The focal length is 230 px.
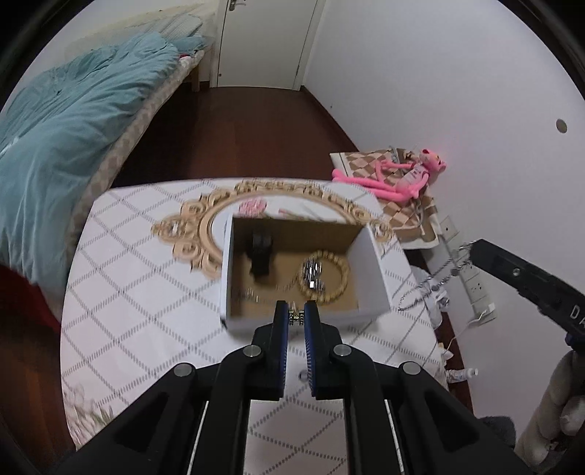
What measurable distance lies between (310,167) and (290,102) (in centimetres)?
98.8

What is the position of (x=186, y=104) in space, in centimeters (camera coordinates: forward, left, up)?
(141.3, 88.7, 118.9)

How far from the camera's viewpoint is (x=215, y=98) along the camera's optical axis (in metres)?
1.538

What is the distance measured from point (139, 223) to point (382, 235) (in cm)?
41.2

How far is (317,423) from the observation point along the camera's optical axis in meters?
0.200

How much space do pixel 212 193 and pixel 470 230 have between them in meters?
0.829

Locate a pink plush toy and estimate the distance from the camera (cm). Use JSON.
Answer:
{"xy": [402, 179], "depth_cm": 79.5}

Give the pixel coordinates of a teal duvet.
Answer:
(55,146)

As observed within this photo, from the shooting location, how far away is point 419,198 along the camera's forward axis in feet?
2.649

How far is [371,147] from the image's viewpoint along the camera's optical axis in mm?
1149

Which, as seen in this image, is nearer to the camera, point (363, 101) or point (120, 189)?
point (120, 189)

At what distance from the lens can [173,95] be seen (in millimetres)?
1492

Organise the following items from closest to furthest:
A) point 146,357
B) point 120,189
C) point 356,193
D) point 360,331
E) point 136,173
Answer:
point 146,357 < point 360,331 < point 120,189 < point 356,193 < point 136,173

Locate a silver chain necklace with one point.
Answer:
[435,280]

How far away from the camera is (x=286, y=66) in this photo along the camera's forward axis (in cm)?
167.2

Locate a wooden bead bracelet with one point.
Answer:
(344,275)

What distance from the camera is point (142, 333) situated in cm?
21.1

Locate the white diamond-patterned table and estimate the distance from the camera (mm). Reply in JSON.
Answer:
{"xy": [139, 292], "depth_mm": 236}

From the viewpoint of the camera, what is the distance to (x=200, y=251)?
0.289 metres

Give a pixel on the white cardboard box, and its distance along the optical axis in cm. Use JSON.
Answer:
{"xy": [369, 256], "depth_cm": 27.3}

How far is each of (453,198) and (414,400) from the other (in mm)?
896

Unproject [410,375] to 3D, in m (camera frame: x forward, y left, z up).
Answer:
(0.060, -0.039, -0.043)

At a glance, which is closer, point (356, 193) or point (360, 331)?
point (360, 331)
